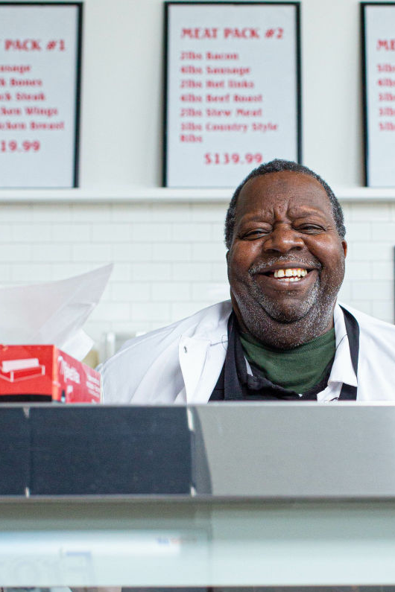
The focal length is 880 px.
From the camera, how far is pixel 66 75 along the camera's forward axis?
3.55 metres

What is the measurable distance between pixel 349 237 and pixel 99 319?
1.00 metres

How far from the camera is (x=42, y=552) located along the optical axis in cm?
69

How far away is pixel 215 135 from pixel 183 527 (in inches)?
113

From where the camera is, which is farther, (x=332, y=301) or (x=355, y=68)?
(x=355, y=68)

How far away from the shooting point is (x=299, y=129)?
11.3ft

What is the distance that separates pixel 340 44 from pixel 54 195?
4.11 feet

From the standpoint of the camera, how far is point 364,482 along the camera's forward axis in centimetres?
63

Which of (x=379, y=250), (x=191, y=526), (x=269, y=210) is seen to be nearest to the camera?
(x=191, y=526)

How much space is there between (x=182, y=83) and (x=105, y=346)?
105 centimetres

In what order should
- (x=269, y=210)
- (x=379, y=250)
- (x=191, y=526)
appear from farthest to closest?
(x=379, y=250) > (x=269, y=210) > (x=191, y=526)

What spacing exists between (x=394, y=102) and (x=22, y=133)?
1430 mm

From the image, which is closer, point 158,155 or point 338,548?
point 338,548

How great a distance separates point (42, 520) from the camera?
685mm

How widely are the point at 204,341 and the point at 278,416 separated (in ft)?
3.54

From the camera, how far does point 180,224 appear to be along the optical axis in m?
3.42

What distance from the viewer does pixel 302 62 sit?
11.5ft

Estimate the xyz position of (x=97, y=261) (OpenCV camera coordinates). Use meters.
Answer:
(-0.38, -0.13, 3.43)

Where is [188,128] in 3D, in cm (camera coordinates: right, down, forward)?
(-3, -63, 344)

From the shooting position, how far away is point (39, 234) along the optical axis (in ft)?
11.3

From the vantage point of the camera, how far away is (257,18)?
3509mm

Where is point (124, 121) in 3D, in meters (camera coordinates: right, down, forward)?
(-0.28, -0.67, 3.52)

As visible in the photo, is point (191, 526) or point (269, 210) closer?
point (191, 526)
